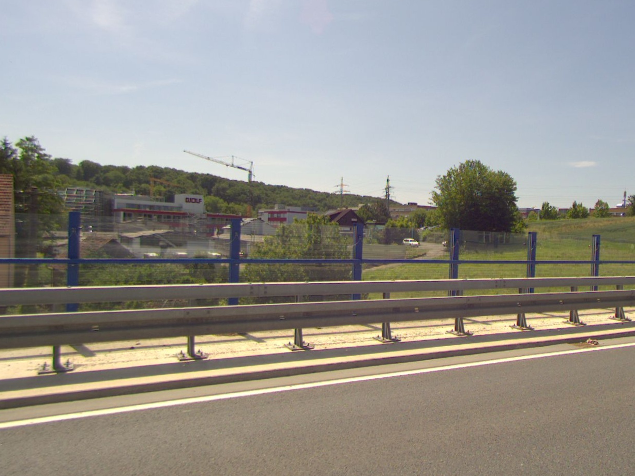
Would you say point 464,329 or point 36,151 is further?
point 36,151

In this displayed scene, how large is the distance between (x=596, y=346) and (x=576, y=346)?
0.31m

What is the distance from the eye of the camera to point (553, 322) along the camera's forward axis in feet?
27.0

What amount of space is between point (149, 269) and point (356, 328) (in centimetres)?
2443

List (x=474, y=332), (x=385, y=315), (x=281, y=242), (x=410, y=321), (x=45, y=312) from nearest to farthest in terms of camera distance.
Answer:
(x=45, y=312), (x=385, y=315), (x=474, y=332), (x=410, y=321), (x=281, y=242)

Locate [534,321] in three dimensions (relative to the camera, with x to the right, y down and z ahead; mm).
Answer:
(3742, 1377, 8353)

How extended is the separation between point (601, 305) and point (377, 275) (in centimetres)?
603

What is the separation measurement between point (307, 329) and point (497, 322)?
319cm

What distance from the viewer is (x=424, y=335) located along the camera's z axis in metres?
7.18

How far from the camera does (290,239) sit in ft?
132

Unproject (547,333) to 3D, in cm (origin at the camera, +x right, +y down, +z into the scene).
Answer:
(357, 143, 751)

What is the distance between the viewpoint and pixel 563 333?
760 cm

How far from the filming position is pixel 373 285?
23.5 ft

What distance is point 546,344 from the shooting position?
7.07 meters

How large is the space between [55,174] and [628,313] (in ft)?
261

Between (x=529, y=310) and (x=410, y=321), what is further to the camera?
(x=529, y=310)

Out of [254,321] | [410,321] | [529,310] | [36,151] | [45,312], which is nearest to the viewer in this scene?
[45,312]

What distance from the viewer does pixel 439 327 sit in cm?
752

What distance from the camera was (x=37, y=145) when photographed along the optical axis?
250ft

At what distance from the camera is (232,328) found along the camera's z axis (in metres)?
7.18

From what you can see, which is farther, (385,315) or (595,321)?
(595,321)

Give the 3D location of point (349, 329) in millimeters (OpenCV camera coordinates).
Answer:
(477, 1272, 7333)

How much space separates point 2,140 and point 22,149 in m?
11.6
